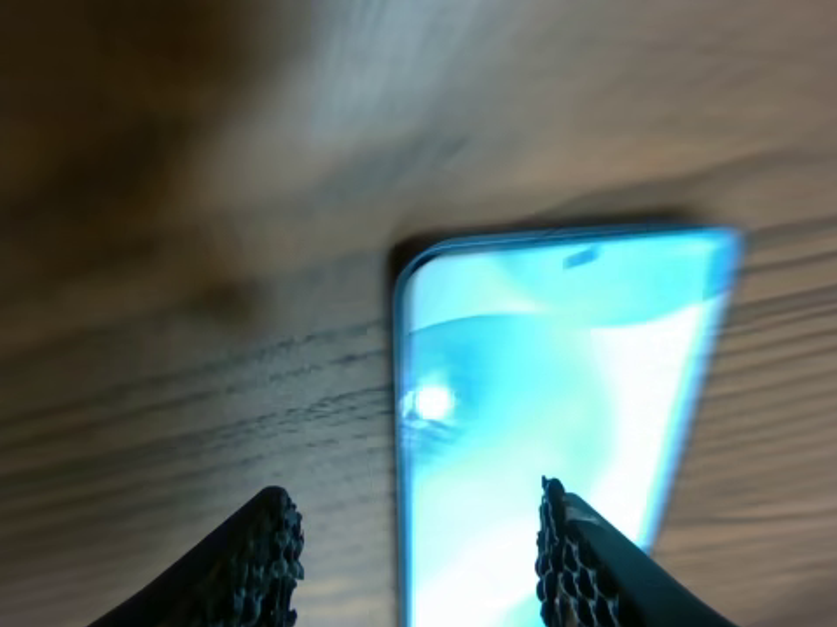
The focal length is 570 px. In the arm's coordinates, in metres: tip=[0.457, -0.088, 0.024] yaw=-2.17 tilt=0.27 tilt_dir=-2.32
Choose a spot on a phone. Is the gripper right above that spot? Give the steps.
Phone: at (556, 322)
Where the gripper would land: (381, 402)
Gap right in the image ≈ 0.037 m
Gap up in the image ≈ 0.017 m
Image right, in the arm's axes = (cos(yaw), sin(yaw)) = (cos(-2.17), sin(-2.17)) = (-0.564, -0.826)
Image up, in the arm's axes = (-sin(yaw), cos(yaw)) = (0.826, -0.564)
Move = gap right × image right + gap up × image up = 0.037 × (-0.564, -0.826) + 0.017 × (0.826, -0.564) = (-0.007, -0.040) m
Target = tip + move = (0.457, -0.088) + (-0.007, -0.040) = (0.450, -0.128) m
Distance to move = √((-0.007)² + (-0.040)²) = 0.041 m
Lined up (within 0.02 m)? 0.041 ≥ 0.02, so no
